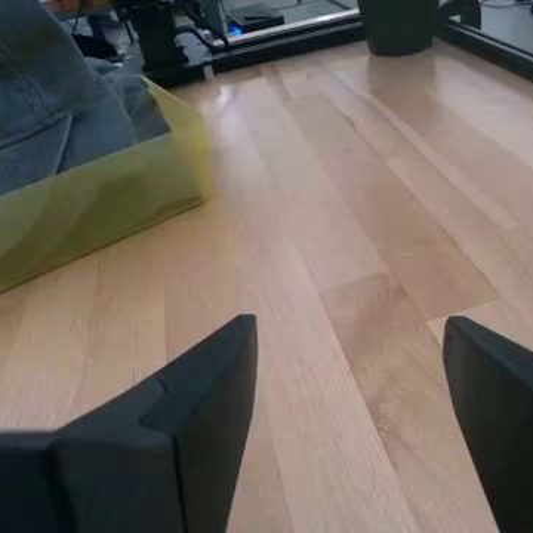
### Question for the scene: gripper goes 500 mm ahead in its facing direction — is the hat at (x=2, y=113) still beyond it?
no

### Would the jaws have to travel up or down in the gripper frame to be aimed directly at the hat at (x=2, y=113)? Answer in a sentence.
In the gripper frame, the vertical direction toward the hat at (x=2, y=113) is up.

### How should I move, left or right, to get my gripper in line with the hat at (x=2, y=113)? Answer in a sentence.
The lateral correction needed for the hat at (x=2, y=113) is to the left.

